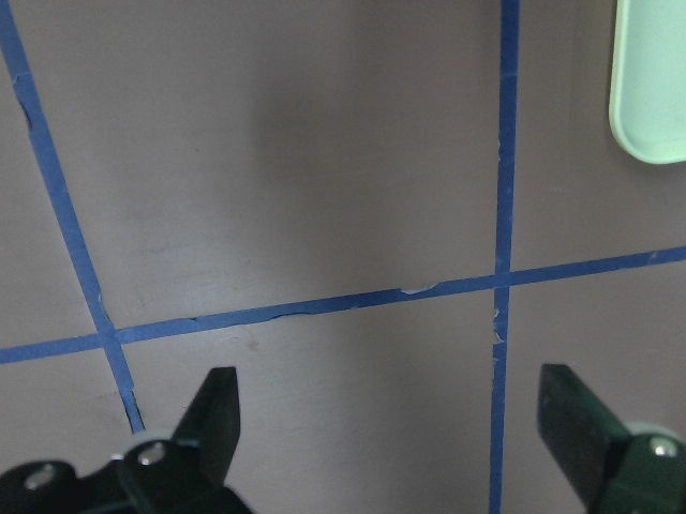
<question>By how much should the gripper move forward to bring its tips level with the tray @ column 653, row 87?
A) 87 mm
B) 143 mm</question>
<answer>B</answer>
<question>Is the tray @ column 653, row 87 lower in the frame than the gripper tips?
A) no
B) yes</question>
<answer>A</answer>
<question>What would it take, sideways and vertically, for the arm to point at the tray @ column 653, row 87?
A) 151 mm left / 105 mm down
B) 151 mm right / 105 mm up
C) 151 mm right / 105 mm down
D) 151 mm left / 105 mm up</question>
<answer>B</answer>
